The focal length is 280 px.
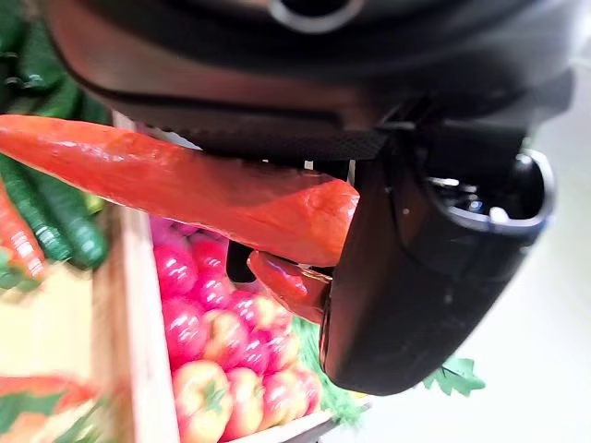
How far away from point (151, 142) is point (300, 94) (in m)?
0.070

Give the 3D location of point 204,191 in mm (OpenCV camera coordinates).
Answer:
(-37, -15, 97)

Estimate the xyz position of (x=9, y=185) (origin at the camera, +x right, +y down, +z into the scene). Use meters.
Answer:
(-0.269, -0.044, 0.244)

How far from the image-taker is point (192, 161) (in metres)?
0.095

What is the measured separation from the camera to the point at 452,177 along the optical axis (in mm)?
61

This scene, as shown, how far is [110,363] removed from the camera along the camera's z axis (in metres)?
0.237

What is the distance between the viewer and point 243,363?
1.202 feet

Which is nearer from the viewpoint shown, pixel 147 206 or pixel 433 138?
pixel 433 138

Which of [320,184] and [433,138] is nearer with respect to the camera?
[433,138]

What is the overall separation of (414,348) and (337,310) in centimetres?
2.3

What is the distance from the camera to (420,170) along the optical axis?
0.185 ft

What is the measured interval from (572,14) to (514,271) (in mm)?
45

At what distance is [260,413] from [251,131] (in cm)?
37.4

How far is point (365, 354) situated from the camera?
0.266ft

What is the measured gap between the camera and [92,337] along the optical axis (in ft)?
0.815

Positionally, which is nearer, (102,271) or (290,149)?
(290,149)

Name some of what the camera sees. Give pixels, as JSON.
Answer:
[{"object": "carrot", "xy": [186, 185]}]

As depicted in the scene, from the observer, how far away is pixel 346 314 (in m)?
0.081
